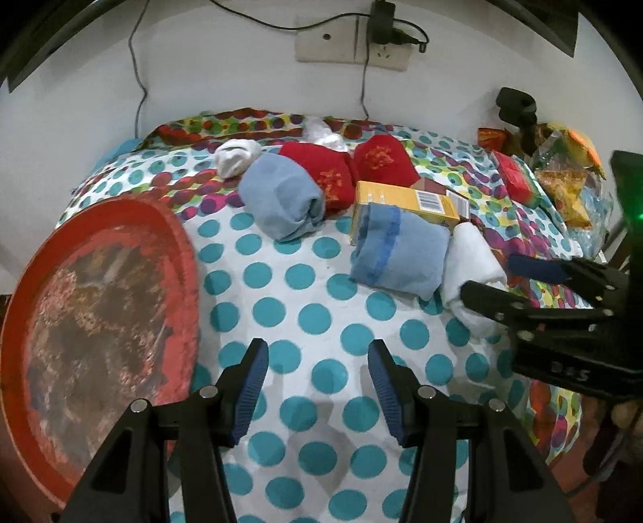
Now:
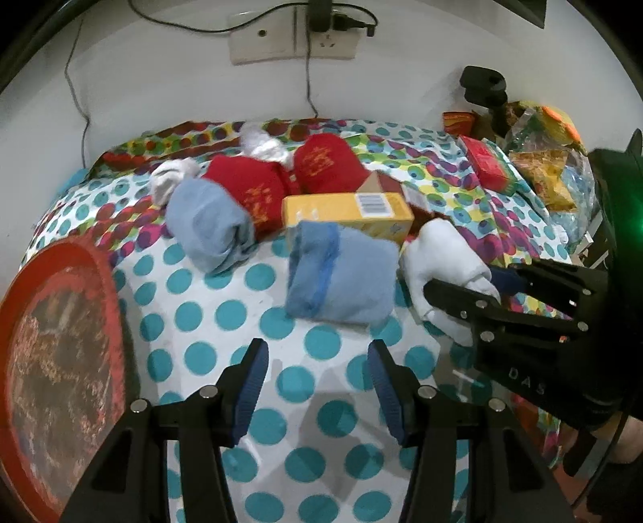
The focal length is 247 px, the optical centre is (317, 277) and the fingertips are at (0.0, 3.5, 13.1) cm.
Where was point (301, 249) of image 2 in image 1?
[369, 225]
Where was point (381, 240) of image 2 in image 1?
[435, 225]
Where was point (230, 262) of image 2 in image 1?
[302, 231]
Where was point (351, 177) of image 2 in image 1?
[405, 175]
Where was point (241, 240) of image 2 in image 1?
[312, 214]
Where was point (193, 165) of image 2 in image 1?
[257, 147]
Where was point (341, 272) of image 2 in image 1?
[400, 248]
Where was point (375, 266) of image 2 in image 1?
[429, 245]
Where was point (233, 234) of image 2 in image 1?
[308, 207]
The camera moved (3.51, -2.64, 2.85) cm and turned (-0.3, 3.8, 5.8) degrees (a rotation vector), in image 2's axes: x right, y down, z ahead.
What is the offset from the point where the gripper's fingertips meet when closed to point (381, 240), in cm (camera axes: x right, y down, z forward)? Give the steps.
Same point in image 1: (435, 225)
Lens distortion: too large to triangulate
Depth by eye ≈ 14.7 cm
Right of the camera = (x - centre x) · depth / focal length = (381 - 317) · 14.7 / 247 = 3.8 cm
Down from the camera = (y - centre y) · depth / focal length = (240 - 277) · 14.7 / 247 = -2.2 cm
Offset = (right, down, depth) - fingertips = (3.8, -2.2, 14.7) - (0.0, 3.5, 13.1) = (3.8, -5.7, 1.6) cm
If I closed now, would that point be between the fingertips? no
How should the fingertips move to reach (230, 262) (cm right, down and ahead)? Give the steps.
Same point in image 1: (302, 231)
Lens distortion: small
Corrected for the turn = (302, 231) rotated by (0.3, -3.8, -5.8) degrees = (281, 232)
Parallax in x = 281 - 230 = 51 px
Pixels from centre = 281 - 317 = -36 px
Depth = (focal length · move right - pixels from centre · move ahead) / parallax = (247 · 3.51 - (-36) · 2.85) / 51 = (866.97 - (-102.6)) / 51 = 969.57 / 51 = 19.0 cm
Right of the camera ≈ -7.0 cm
Down from the camera ≈ -1.2 cm
Offset = (right, down, depth) - fingertips = (-7.0, -1.2, 19.0) - (0.0, 3.5, 13.1) = (-7.0, -4.7, 5.9) cm
If I closed now, would that point be between the fingertips? no
